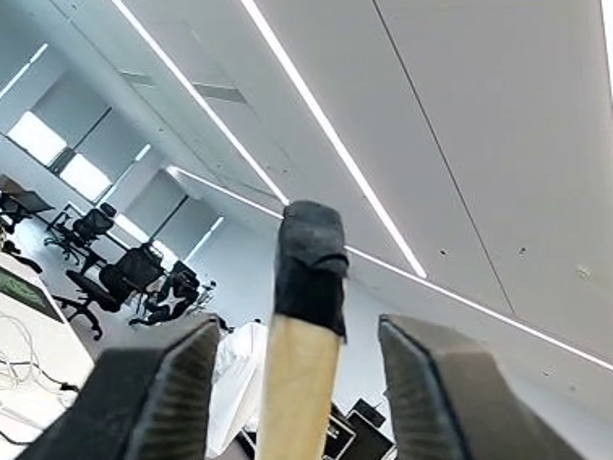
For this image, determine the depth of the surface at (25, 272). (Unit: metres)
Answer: approx. 1.702 m
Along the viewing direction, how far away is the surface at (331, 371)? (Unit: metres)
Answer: approx. 0.098 m
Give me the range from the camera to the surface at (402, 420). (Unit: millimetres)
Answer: approx. 83 mm
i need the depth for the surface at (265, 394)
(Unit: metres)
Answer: approx. 0.096 m
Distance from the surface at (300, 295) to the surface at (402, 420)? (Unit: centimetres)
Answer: approx. 3.0 cm
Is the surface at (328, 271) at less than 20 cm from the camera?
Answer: yes
